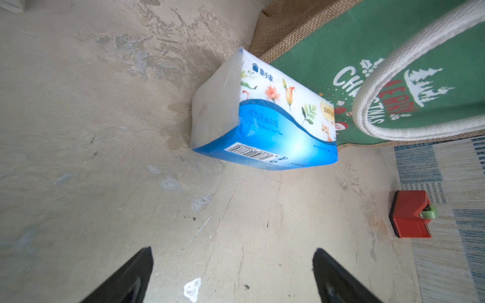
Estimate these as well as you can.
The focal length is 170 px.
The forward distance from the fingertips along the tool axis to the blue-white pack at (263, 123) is 2.0 inches.
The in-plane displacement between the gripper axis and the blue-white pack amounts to 0.8 inches to the right and 1.9 inches up.
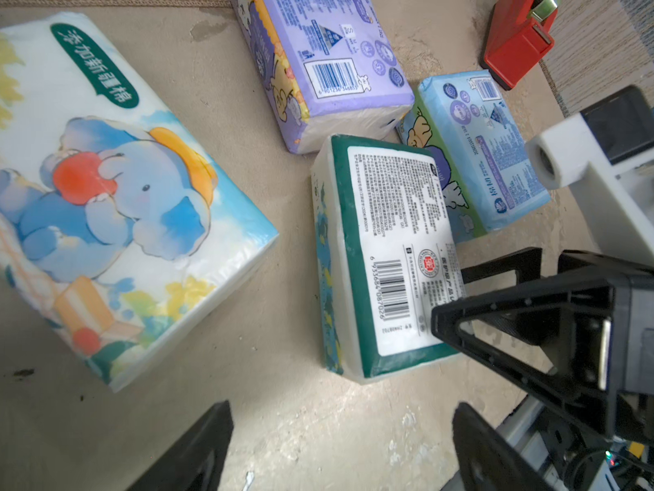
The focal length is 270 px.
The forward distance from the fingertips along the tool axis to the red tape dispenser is 12.7 inches.
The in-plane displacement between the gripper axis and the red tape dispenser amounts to 8.1 inches to the right and 5.4 inches up.
